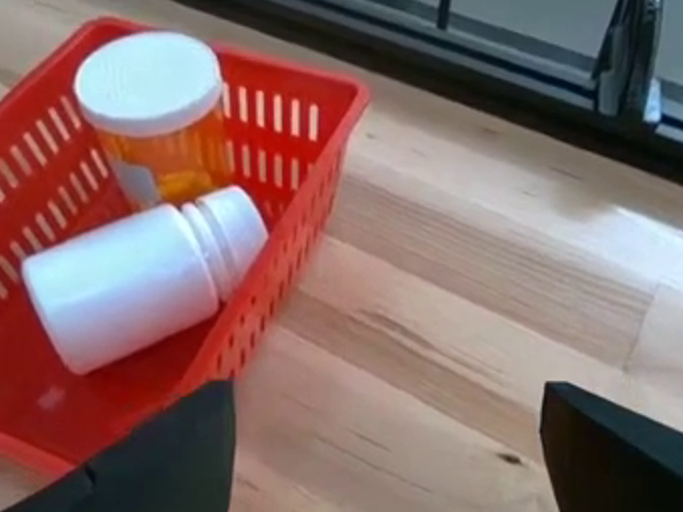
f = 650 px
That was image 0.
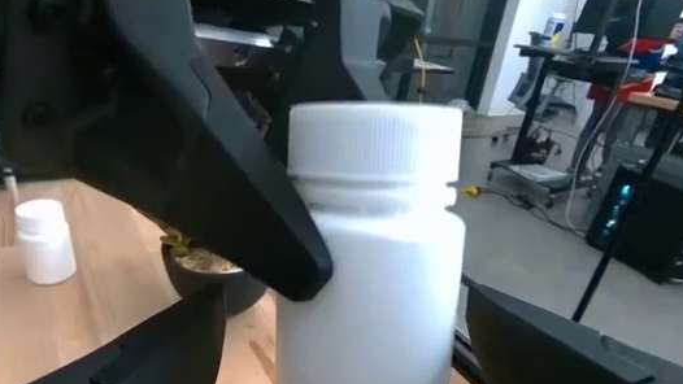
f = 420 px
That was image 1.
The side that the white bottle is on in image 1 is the left.
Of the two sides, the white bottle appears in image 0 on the left.
